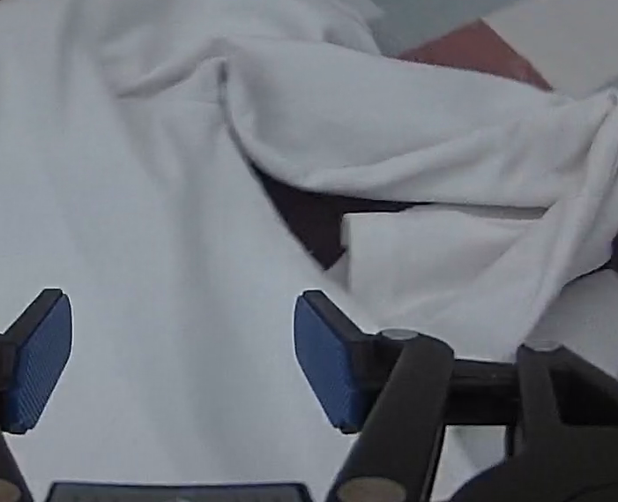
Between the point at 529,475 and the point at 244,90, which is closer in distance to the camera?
the point at 529,475

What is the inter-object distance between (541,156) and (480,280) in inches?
2.58

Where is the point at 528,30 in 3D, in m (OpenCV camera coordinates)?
(0.125, -0.115, 0.331)

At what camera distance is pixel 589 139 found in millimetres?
272

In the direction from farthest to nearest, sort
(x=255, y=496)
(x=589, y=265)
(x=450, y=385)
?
(x=589, y=265) → (x=450, y=385) → (x=255, y=496)

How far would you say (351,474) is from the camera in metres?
0.071

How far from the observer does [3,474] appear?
63mm

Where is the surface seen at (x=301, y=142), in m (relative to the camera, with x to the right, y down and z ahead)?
(-0.003, -0.044, 0.268)

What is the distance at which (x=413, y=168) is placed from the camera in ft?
0.870

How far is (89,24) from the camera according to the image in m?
0.281

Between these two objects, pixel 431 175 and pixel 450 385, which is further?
pixel 431 175

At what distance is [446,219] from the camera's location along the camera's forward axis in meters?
0.262

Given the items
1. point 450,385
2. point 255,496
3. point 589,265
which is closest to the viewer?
point 255,496

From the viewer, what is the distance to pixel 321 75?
274mm

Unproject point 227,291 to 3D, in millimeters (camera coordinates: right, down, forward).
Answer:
(-29, 15, 239)

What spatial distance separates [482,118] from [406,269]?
0.260 ft

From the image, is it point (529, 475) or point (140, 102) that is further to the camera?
point (140, 102)

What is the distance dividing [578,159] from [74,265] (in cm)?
21.7

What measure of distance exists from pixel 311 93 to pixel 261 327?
0.102m

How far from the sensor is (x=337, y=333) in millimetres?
117

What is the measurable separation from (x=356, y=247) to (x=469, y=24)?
15.5 centimetres

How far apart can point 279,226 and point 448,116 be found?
0.300 ft

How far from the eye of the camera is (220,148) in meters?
0.261
